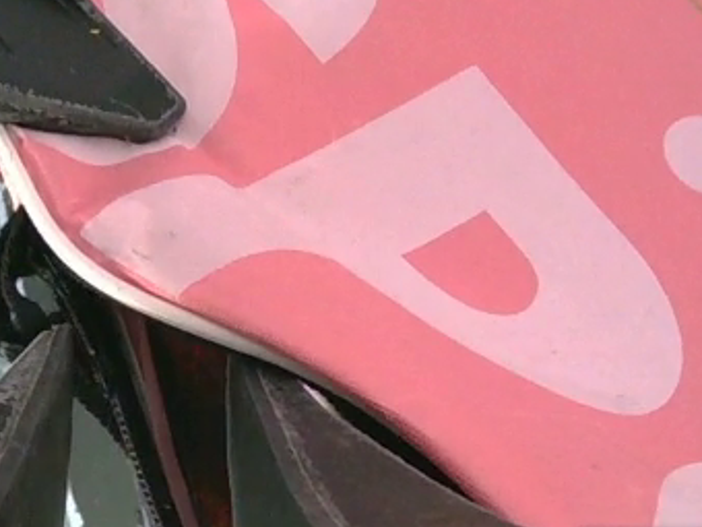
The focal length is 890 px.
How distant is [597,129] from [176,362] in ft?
0.319

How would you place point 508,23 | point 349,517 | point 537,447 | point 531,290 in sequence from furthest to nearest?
point 508,23 > point 531,290 > point 537,447 > point 349,517

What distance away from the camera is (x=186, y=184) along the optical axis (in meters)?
0.157

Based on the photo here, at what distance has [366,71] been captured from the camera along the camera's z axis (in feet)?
0.599

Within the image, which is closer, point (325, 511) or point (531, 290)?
point (325, 511)

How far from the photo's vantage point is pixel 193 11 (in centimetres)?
18.4

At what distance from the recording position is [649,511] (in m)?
0.139

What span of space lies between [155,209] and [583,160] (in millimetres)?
84

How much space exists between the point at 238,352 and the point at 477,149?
0.071 m

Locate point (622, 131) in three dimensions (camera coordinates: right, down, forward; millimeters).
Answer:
(51, -26, 188)

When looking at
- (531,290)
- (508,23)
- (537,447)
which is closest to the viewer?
(537,447)

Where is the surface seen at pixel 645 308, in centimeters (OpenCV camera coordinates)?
(4.9, 0.8, 16.6)

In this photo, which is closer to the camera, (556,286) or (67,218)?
(67,218)

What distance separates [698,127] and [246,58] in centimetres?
9.1

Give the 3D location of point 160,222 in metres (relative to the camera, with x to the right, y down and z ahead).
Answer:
(-0.031, -0.007, 0.143)

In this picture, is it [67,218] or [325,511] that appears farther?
[67,218]

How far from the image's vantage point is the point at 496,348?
148 millimetres

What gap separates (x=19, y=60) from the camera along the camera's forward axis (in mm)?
160

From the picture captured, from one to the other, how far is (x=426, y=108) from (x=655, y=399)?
0.218 feet

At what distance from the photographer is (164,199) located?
0.492ft

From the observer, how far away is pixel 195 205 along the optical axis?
0.491ft

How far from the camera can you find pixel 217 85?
7.00 inches
